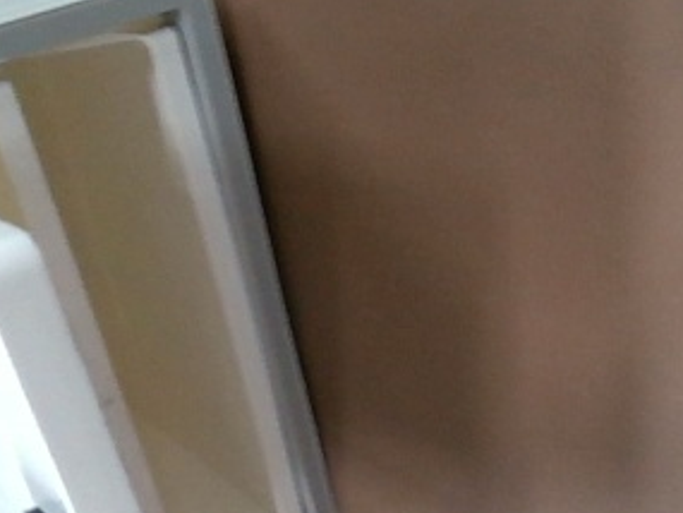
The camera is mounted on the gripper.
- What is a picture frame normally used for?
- Displaying pictures
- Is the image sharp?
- No, the image is blurry and lacks fine detail.
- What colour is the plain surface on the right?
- Brown
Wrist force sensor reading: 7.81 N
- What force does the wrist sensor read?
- 7.81 N
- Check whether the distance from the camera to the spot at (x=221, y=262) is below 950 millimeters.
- Yes.
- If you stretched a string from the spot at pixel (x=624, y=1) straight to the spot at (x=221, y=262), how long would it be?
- 217 millimeters.
